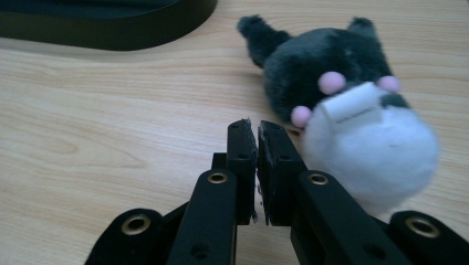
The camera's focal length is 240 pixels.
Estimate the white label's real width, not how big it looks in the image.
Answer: 0.5 inches
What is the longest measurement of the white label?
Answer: 0.8 inches
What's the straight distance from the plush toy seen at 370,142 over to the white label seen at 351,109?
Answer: 0.6 inches
